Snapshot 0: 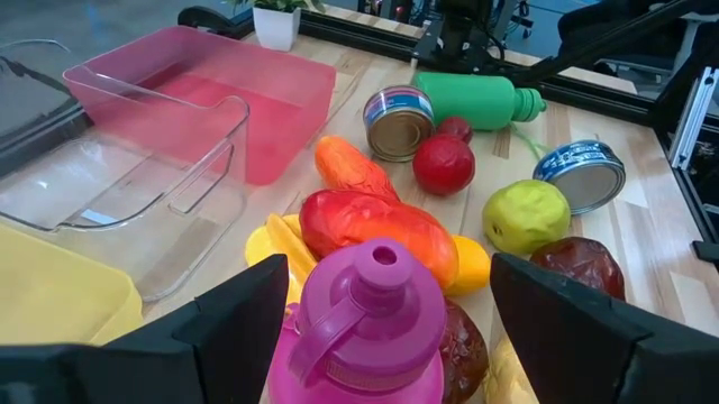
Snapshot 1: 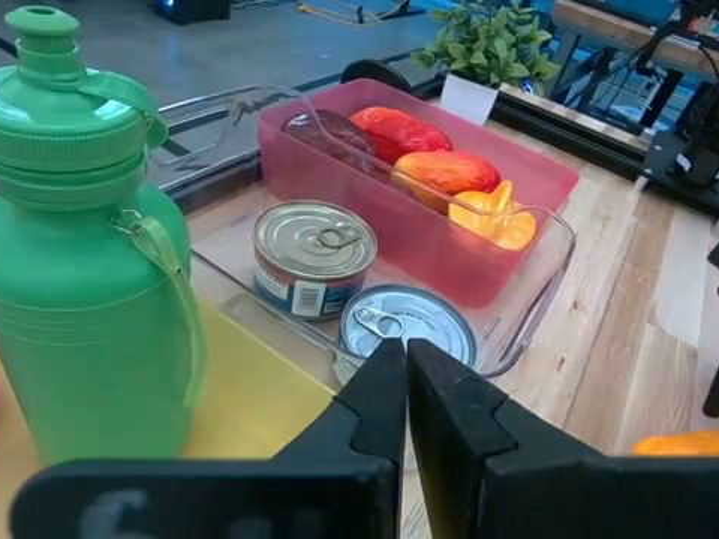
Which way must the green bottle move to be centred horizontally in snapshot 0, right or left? Left
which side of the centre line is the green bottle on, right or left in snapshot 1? Left
